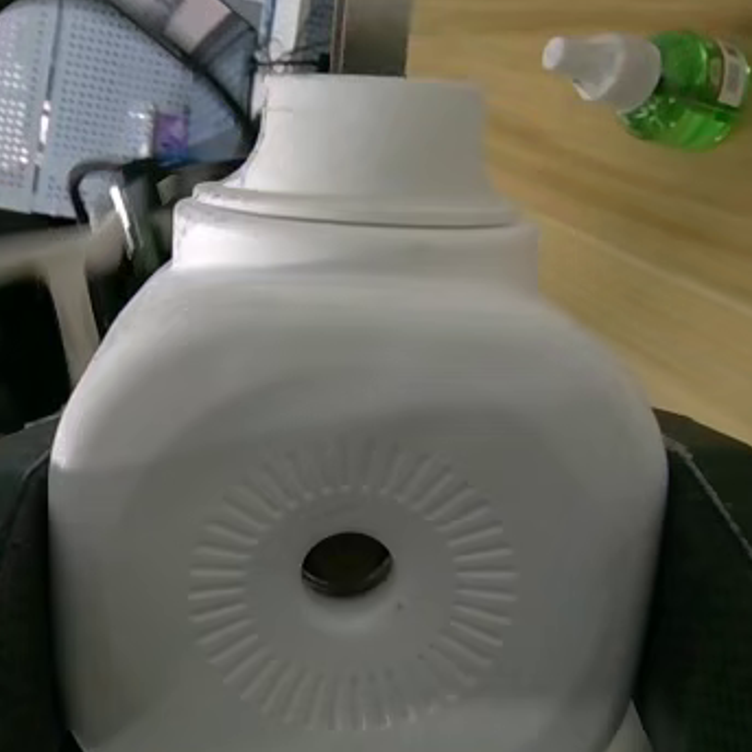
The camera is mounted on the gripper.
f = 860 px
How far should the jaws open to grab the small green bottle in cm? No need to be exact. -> 4 centimetres.
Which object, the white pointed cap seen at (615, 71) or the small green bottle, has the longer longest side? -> The small green bottle.
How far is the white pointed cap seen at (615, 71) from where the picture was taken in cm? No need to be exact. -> 32 centimetres.
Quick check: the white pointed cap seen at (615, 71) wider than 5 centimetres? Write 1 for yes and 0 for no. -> 0
